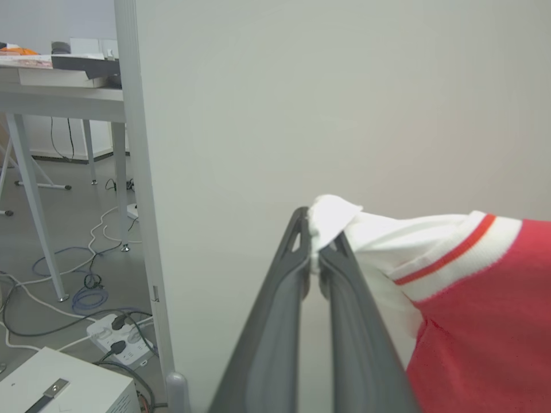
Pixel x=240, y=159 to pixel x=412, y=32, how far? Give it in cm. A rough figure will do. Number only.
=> 25
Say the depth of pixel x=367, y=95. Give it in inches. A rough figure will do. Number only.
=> 12
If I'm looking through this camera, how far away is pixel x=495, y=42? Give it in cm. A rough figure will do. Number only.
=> 27
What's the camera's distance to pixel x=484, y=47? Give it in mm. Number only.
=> 274
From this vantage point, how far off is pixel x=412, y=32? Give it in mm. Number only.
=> 281
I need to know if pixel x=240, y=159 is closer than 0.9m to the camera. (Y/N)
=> Y
